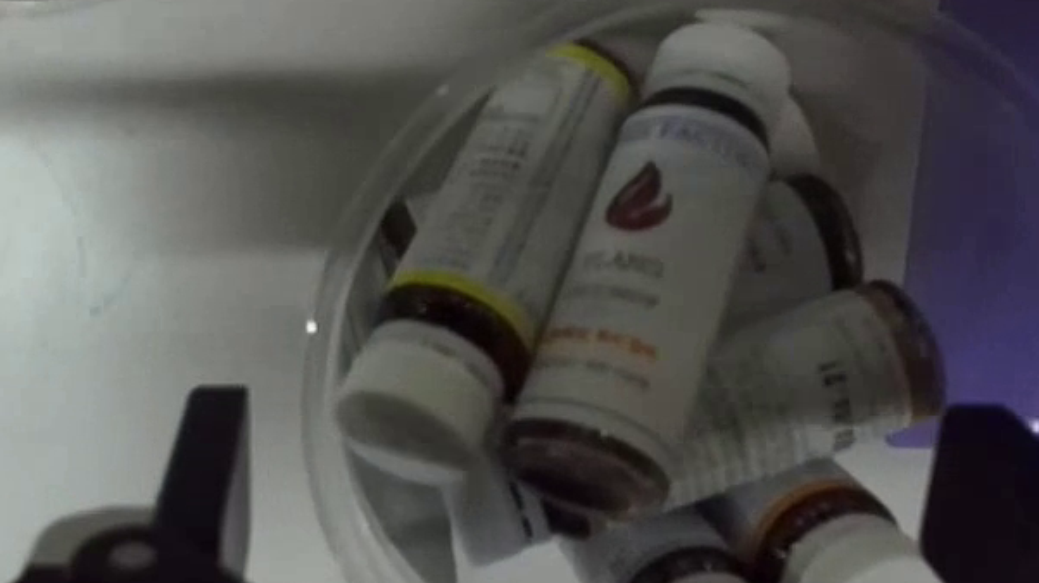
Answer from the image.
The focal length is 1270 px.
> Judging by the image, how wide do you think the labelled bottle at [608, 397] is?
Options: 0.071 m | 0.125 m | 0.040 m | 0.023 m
0.023 m
